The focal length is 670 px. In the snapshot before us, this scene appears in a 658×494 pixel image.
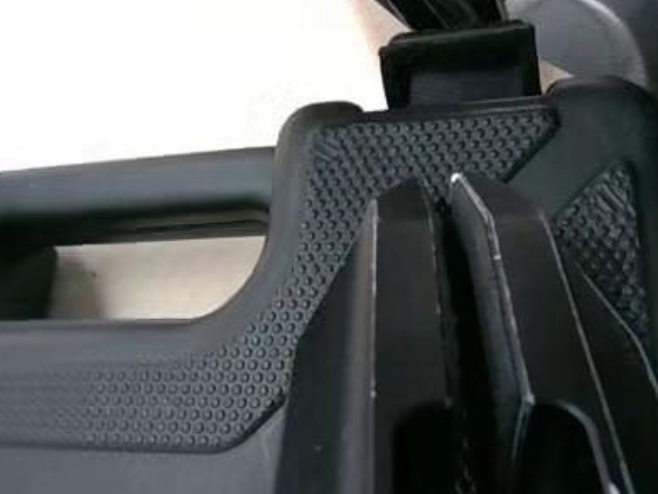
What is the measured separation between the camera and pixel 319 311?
2.99 inches

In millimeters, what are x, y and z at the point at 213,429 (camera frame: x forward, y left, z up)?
(103, 17, -27)

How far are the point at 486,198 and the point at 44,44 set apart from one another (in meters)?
0.22

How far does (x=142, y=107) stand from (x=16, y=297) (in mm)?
77

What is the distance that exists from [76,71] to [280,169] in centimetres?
15.7

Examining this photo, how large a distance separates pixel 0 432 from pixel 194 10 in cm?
16.1

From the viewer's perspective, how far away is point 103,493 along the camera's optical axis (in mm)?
106

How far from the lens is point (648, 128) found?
100mm

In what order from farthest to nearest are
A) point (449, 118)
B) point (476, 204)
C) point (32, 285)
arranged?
point (32, 285) → point (449, 118) → point (476, 204)

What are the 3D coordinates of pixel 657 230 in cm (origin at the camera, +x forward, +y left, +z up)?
(9.5, -4.9, 0.3)

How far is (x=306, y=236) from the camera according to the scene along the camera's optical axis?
0.11 meters

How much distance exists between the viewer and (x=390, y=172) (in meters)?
0.11

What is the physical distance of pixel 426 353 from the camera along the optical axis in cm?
6.0

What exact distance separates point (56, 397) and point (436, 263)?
0.07 meters

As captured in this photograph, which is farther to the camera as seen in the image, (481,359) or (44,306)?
(44,306)

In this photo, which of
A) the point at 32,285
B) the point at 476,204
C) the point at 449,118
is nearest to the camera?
the point at 476,204

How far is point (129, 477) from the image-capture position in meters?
0.11

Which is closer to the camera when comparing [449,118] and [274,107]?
[449,118]

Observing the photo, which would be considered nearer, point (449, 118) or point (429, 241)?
point (429, 241)

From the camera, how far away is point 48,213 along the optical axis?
159 millimetres

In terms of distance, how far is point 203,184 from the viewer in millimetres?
144

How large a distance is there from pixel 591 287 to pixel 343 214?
4.9 cm

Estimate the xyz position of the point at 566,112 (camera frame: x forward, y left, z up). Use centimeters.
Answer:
(10.5, -3.9, 2.2)
